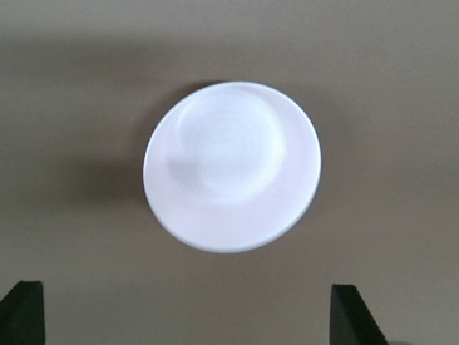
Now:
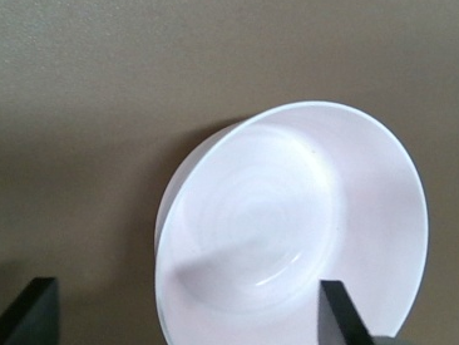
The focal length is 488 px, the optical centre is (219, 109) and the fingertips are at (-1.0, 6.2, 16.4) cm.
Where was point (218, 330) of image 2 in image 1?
[185, 202]
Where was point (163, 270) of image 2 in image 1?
[156, 156]
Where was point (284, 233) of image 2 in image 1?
[240, 159]
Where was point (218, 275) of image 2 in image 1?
[192, 170]
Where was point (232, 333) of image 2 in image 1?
[193, 206]
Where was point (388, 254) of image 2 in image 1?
[295, 189]
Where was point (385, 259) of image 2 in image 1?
[293, 192]
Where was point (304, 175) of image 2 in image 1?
[258, 125]
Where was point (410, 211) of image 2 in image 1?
[312, 169]
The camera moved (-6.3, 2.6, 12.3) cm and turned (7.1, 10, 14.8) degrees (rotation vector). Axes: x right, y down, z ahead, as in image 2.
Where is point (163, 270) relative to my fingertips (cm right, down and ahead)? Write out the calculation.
Same point in image 1: (156, 156)
Lens distortion: small
With the camera's turn undone = (156, 156) rotated by (-7.1, -10, -14.8) degrees = (88, 247)
Parallax in x = 88 - 163 = -75 px
Pixels from centre = 88 - 219 = -131 px
Depth = (focal length * move right - pixels from centre * move ahead) / parallax = (488 * (-6.3) - (-131) * 12.3) / (-75) = (-3074.4 - (-1611.3)) / (-75) = -1463.1 / (-75) = 19.5 cm
Right of the camera = (x - centre x) * depth / focal length = (163 - 219) * 19.5 / 488 = -2.2 cm
Down from the camera = (y - centre y) * depth / focal length = (270 - 109) * 19.5 / 488 = 6.4 cm
Offset = (right, down, depth) - fingertips = (-2.2, 6.4, 19.5) - (-1.0, 6.2, 16.4) = (-1.2, 0.2, 3.1) cm
If I closed now, would that point be between the fingertips? no
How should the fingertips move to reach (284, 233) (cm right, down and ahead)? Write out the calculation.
Same point in image 1: (240, 159)
Lens distortion: small
With the camera's turn undone = (240, 159) rotated by (-7.1, -10, -14.8) degrees = (175, 225)
Parallax in x = 175 - 284 = -109 px
Pixels from centre = 175 - 219 = -44 px
Depth = (focal length * move right - pixels from centre * move ahead) / parallax = (488 * (-6.3) - (-44) * 12.3) / (-109) = (-3074.4 - (-541.2)) / (-109) = -2533.2 / (-109) = 23.2 cm
Right of the camera = (x - centre x) * depth / focal length = (284 - 219) * 23.2 / 488 = 3.1 cm
Down from the camera = (y - centre y) * depth / focal length = (233 - 109) * 23.2 / 488 = 5.9 cm
Offset = (right, down, depth) - fingertips = (3.1, 5.9, 23.2) - (-1.0, 6.2, 16.4) = (4.1, -0.3, 6.8) cm
If I closed now, would that point be between the fingertips? no
